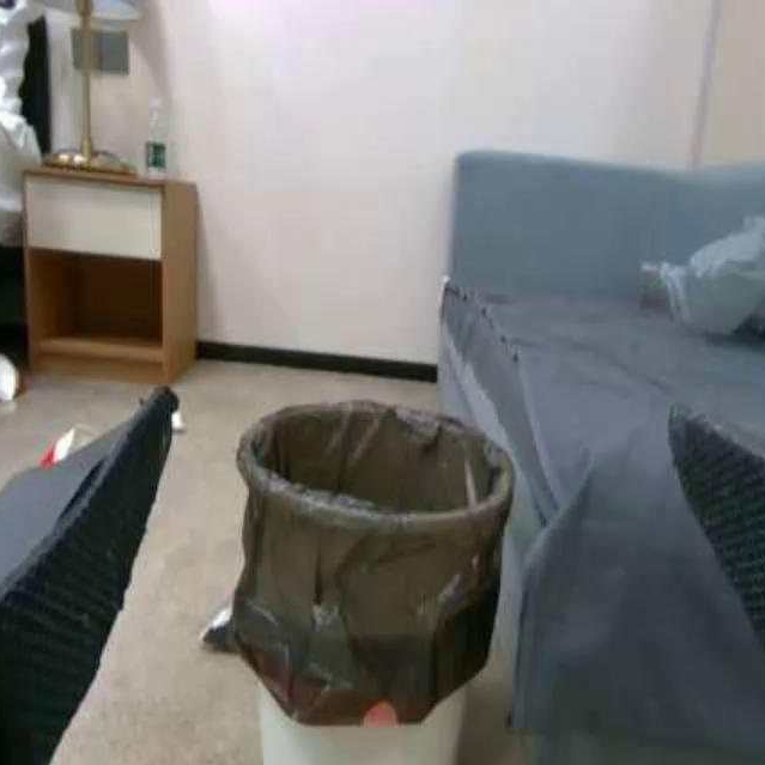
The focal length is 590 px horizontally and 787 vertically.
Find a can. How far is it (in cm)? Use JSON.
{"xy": [368, 599], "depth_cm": 43.5}
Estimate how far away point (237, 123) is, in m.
1.709
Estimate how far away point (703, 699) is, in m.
0.479
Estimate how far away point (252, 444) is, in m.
0.529
